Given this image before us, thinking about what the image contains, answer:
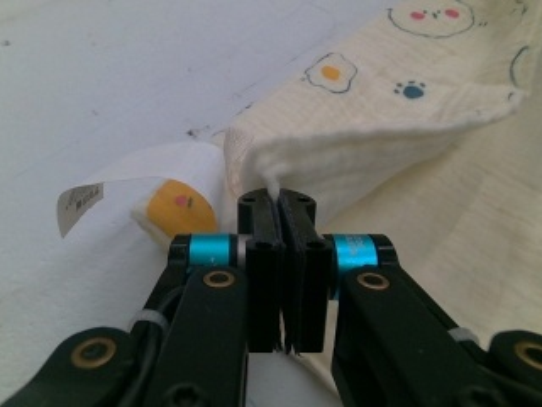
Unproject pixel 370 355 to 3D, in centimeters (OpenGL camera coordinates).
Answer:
(1.7, -2.6, -6.4)

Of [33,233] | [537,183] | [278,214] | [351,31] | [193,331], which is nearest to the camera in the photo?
[193,331]

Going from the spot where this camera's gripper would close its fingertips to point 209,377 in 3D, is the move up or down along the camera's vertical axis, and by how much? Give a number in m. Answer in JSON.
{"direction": "down", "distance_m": 0.016}

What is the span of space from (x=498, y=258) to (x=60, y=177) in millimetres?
203

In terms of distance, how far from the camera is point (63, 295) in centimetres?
13.5

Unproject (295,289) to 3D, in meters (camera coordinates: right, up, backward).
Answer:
(0.005, -0.019, -0.082)

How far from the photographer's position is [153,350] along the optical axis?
5.9 cm

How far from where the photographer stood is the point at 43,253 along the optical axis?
144 millimetres

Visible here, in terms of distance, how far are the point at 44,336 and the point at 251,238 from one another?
3.69 inches

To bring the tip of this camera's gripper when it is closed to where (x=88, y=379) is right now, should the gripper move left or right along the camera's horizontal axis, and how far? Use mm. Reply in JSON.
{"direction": "left", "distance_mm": 25}

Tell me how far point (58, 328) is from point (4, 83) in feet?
0.53

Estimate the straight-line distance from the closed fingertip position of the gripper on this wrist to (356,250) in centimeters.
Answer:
3.5

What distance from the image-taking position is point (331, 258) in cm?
8.0

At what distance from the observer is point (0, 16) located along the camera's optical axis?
24.7cm

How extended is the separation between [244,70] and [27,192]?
0.14 meters

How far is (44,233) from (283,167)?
10.6 centimetres

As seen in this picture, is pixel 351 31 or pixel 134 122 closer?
pixel 134 122

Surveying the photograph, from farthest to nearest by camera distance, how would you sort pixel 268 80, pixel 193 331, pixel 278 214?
pixel 268 80 > pixel 278 214 > pixel 193 331

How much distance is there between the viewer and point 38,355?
0.399 ft

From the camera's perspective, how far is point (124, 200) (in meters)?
0.16

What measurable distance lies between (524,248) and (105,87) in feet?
0.76

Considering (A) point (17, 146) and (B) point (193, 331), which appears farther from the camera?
(A) point (17, 146)

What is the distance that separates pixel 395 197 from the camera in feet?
0.59

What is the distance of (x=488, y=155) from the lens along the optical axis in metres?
0.20

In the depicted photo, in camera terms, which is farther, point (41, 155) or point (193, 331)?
point (41, 155)

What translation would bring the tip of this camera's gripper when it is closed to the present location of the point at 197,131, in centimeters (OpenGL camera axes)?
(-3.9, 4.6, -8.1)

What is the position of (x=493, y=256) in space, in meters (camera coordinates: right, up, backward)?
(0.096, -0.023, -0.168)
